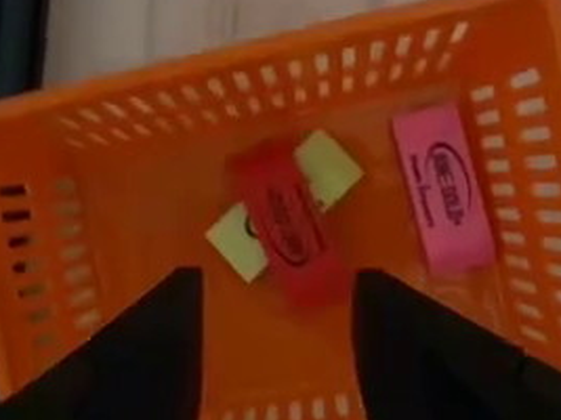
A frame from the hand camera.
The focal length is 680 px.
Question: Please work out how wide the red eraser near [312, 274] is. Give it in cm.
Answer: 2.0

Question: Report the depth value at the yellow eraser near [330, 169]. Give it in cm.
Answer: 20.3

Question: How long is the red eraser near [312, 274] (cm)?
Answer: 5.0

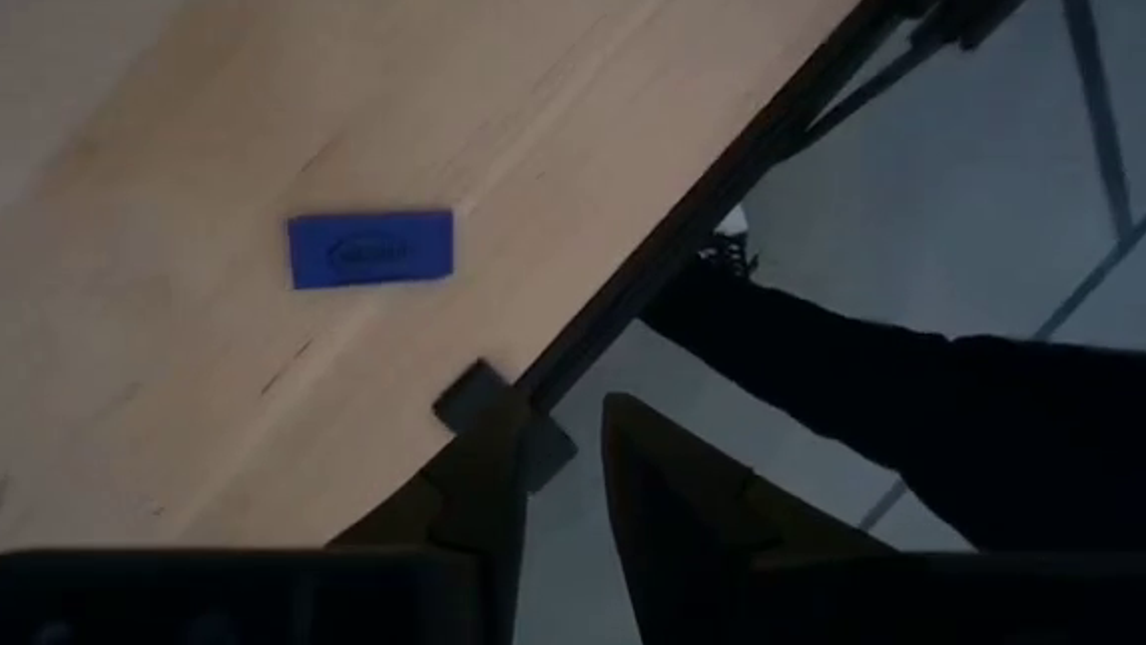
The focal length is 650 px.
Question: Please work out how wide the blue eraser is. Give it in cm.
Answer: 2.1

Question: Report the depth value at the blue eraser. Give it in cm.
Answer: 19.6

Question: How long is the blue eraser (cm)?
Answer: 4.8

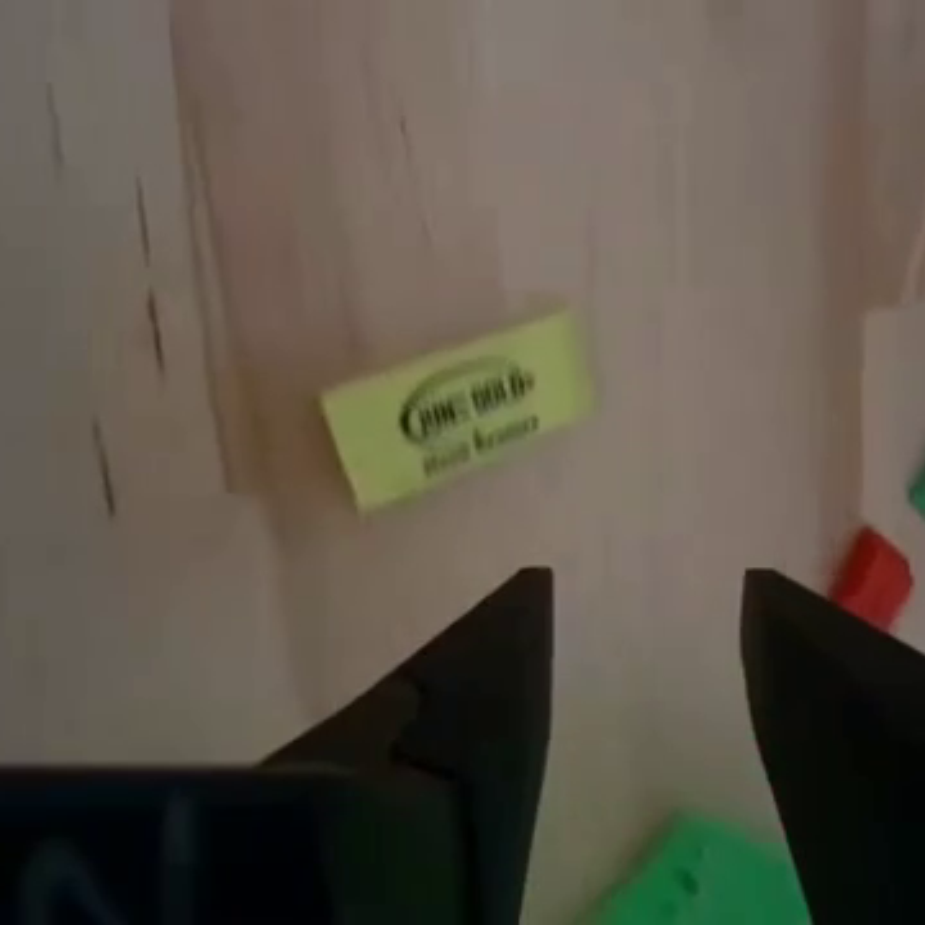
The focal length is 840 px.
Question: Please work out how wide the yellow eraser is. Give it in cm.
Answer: 2.1

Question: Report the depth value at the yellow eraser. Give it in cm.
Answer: 13.8

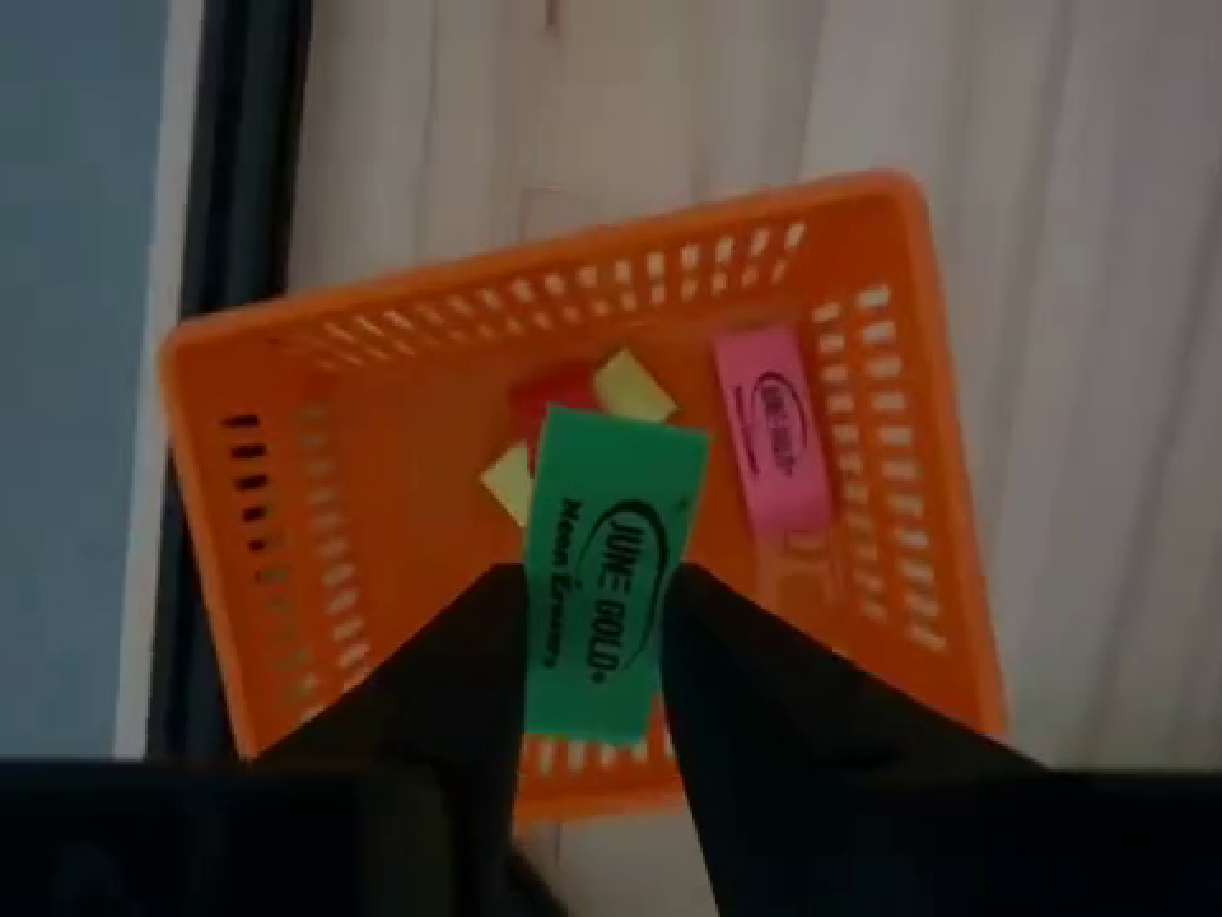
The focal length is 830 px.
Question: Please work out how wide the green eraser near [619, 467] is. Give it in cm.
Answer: 1.7

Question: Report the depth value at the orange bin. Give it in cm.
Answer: 21.4

